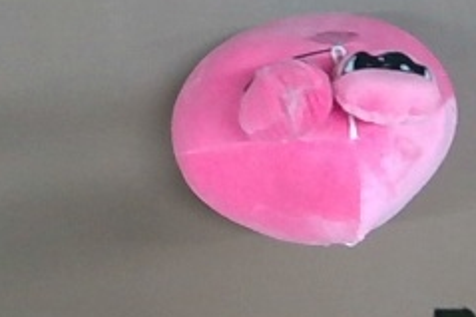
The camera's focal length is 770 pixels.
What's the toy at column 317, row 120's width? In centimeters, please. Return JSON.
=> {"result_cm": 18}
Tell me the distance between the camera and the toy at column 317, row 120. In centimeters, please. Return JSON.
=> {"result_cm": 44}
